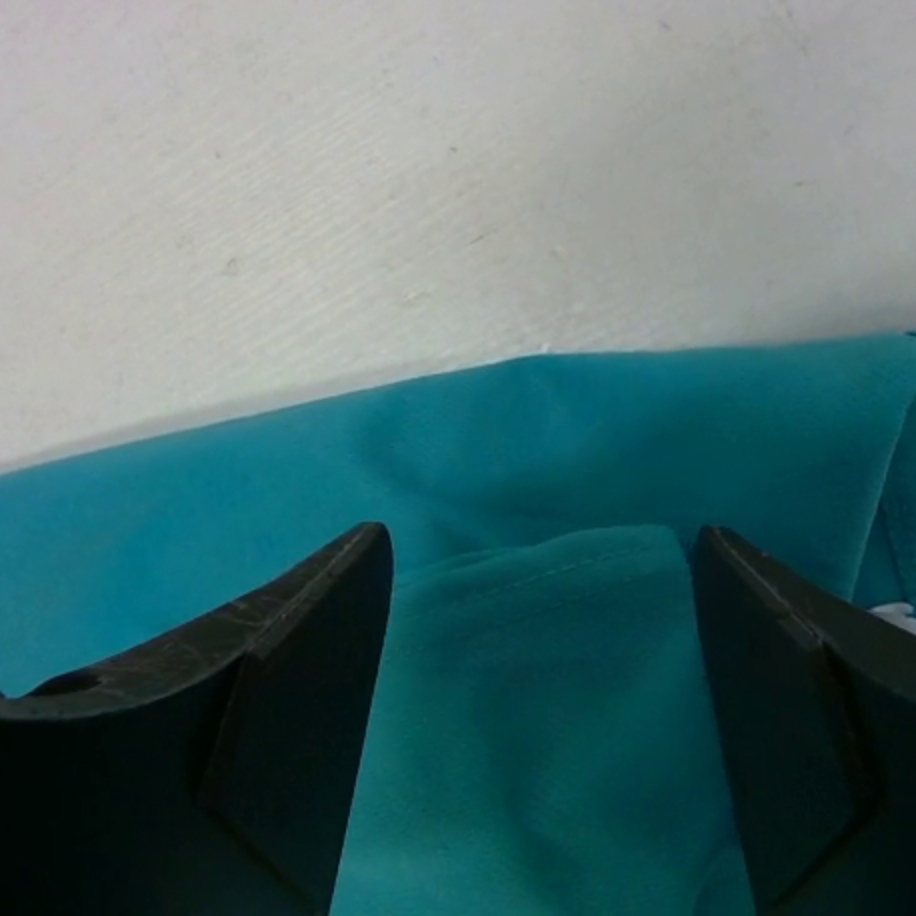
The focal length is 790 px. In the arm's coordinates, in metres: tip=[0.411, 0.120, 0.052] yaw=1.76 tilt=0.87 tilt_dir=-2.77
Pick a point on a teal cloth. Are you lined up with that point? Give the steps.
Teal cloth: pixel (543, 777)
Going straight down, the gripper lands at: (556, 513)
Gap right in the picture ≈ 0.001 m
Gap up in the picture ≈ -0.051 m
Picture right, in the arm's axes = (cos(yaw), sin(yaw)) = (cos(1.76), sin(1.76)) = (-0.188, 0.982)
Picture up, in the arm's axes = (-sin(yaw), cos(yaw)) = (-0.982, -0.188)
Move = gap right × picture right + gap up × picture up = 0.001 × (-0.188, 0.982) + (-0.051) × (-0.982, -0.188) = (0.050, 0.011) m
Goal = tip + move = (0.411, 0.120) + (0.050, 0.011) = (0.461, 0.131) m
Length of the move = √(0.050² + 0.011²) = 0.051 m
Lined up (within 0.02 m)? 0.051 ≥ 0.02, so no
